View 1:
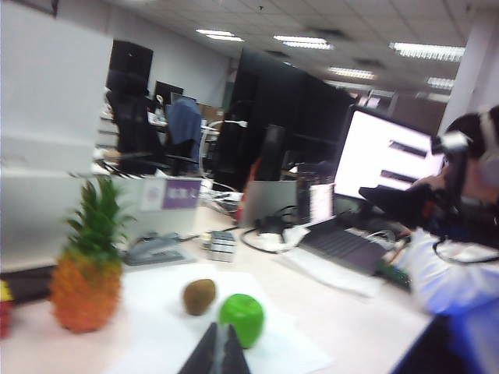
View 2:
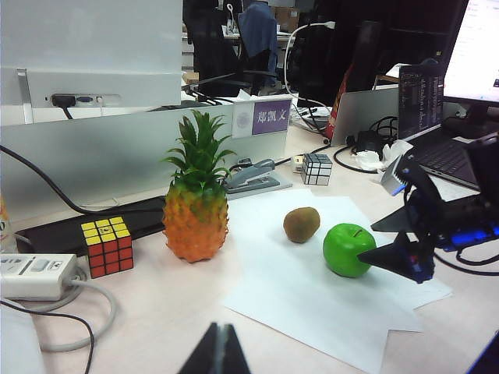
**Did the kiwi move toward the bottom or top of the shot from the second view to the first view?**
bottom

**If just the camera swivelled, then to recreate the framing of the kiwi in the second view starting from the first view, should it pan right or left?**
left

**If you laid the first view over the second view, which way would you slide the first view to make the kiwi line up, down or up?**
up

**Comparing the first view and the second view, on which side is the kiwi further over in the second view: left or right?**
right

